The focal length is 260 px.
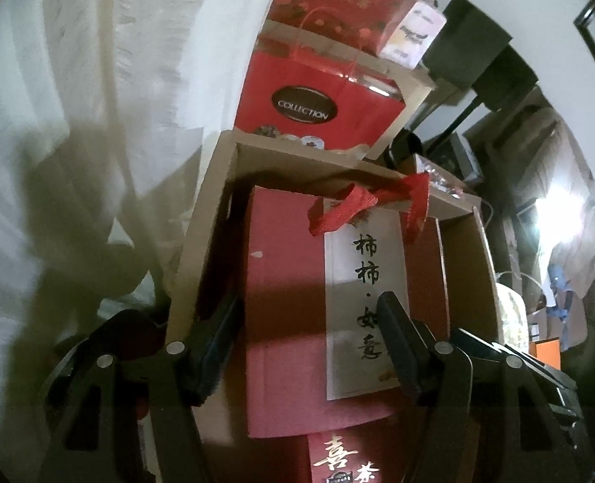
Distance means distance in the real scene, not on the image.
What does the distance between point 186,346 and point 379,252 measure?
103 mm

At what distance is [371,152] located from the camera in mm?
616

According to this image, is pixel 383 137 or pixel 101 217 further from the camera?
pixel 383 137

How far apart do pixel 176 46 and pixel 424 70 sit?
1.980 feet

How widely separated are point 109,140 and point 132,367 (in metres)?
0.15

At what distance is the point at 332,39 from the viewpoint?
347 mm

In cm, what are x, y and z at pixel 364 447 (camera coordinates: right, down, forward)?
(4.4, 14.4, 13.3)

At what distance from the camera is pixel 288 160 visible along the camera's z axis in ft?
0.55

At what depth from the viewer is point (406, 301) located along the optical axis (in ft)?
0.42

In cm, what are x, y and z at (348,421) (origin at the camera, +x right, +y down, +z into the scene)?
(2.3, 8.6, 9.9)

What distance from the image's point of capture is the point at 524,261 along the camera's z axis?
512 mm

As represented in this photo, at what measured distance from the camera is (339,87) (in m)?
0.36

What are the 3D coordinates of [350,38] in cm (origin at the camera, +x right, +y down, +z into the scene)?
(8.8, -35.3, 34.1)

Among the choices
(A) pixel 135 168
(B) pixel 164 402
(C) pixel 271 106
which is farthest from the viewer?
(C) pixel 271 106

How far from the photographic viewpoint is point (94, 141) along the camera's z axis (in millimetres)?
126

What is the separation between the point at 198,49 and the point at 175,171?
99mm

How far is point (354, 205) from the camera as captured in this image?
12.6 centimetres

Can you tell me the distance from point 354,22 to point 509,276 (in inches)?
28.33

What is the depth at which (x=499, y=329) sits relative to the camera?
158 mm

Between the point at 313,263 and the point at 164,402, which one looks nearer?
the point at 164,402

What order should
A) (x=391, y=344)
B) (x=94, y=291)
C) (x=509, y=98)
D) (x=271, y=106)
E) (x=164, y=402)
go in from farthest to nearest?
(x=509, y=98)
(x=271, y=106)
(x=94, y=291)
(x=391, y=344)
(x=164, y=402)

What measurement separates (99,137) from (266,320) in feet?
0.52

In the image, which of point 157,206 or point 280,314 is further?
point 157,206
